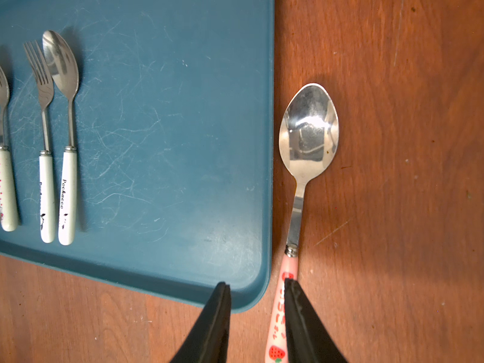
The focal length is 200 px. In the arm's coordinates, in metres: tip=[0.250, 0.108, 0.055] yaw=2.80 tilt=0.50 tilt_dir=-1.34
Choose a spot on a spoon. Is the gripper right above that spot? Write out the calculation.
Spoon: pixel (310, 129)
Spot straight below the gripper: (277, 261)
Offset right in the image ~ 0.020 m
Offset up in the image ~ 0.076 m
Image right, in the arm's axes = (cos(yaw), sin(yaw)) = (cos(2.80), sin(2.80)) = (-0.942, 0.335)
Image up, in the arm's axes = (-sin(yaw), cos(yaw)) = (-0.335, -0.942)
Move = offset right * image right + offset up * image up = 0.020 * (-0.942, 0.335) + 0.076 * (-0.335, -0.942) = (-0.044, -0.065) m
New position = tip + move = (0.250, 0.108) + (-0.044, -0.065) = (0.206, 0.043) m
Distance to move = sqrt((-0.044)**2 + (-0.065)**2) = 0.078 m
Lined up (within 0.02 m)? 0.078 >= 0.02, so no
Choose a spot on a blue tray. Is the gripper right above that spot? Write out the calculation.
Blue tray: pixel (175, 97)
Spot straight below the gripper: (277, 261)
Offset right in the image ~ -0.081 m
Offset up in the image ~ 0.104 m
Image right, in the arm's axes = (cos(yaw), sin(yaw)) = (cos(2.80), sin(2.80)) = (-0.942, 0.335)
Image up, in the arm's axes = (-sin(yaw), cos(yaw)) = (-0.335, -0.942)
Move = offset right * image right + offset up * image up = -0.081 * (-0.942, 0.335) + 0.104 * (-0.335, -0.942) = (0.041, -0.125) m
New position = tip + move = (0.250, 0.108) + (0.041, -0.125) = (0.291, -0.017) m
Distance to move = sqrt(0.041**2 + (-0.125)**2) = 0.132 m
Lined up (within 0.02 m)? 0.132 >= 0.02, so no
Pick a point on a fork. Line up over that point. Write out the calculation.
Fork: pixel (48, 213)
Spot straight below the gripper: (277, 261)
Offset right in the image ~ -0.221 m
Offset up in the image ~ 0.014 m
Image right, in the arm's axes = (cos(yaw), sin(yaw)) = (cos(2.80), sin(2.80)) = (-0.942, 0.335)
Image up, in the arm's axes = (-sin(yaw), cos(yaw)) = (-0.335, -0.942)
Move = offset right * image right + offset up * image up = -0.221 * (-0.942, 0.335) + 0.014 * (-0.335, -0.942) = (0.203, -0.087) m
New position = tip + move = (0.250, 0.108) + (0.203, -0.087) = (0.453, 0.021) m
Distance to move = sqrt(0.203**2 + (-0.087)**2) = 0.221 m
Lined up before moving (within 0.02 m)? 0.221 >= 0.02, so no
